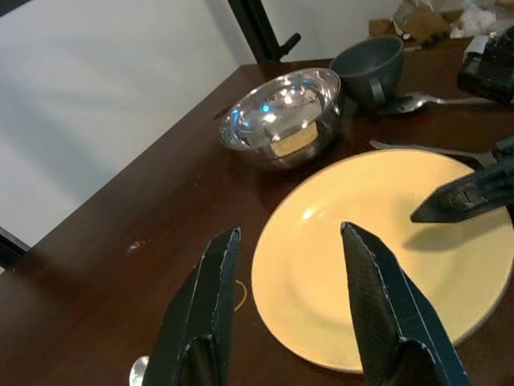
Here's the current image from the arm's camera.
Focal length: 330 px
<question>Is the metal bowl at (286, 121) more than 300 mm wide, edge to edge? (yes/no)</question>
<answer>No.</answer>
<question>How far is the metal bowl at (286, 121) away from the yellow plate at (459, 263)?</question>
<answer>275 mm.</answer>
<question>What's farther from the viewpoint: the metal bowl at (286, 121) or the yellow plate at (459, 263)?</question>
<answer>The metal bowl.</answer>
